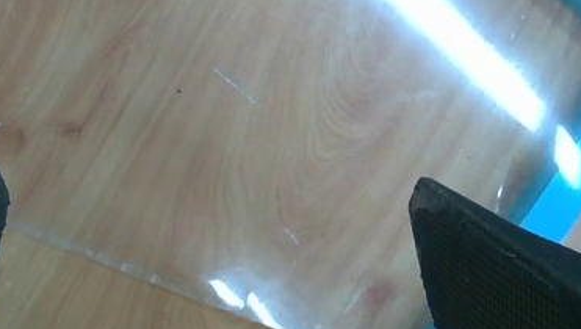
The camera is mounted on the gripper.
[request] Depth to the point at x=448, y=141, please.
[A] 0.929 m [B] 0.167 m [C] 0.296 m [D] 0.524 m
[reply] [C] 0.296 m
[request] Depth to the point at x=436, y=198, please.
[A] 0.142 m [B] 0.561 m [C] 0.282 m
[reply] [A] 0.142 m
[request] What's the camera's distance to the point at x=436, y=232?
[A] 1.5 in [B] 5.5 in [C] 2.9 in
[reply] [B] 5.5 in
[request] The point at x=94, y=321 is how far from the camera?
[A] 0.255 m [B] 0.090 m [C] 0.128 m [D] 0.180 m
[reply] [A] 0.255 m
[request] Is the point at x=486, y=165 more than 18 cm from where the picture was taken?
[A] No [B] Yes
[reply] [B] Yes
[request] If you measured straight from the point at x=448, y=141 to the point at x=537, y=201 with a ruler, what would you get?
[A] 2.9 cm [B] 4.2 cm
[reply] [B] 4.2 cm
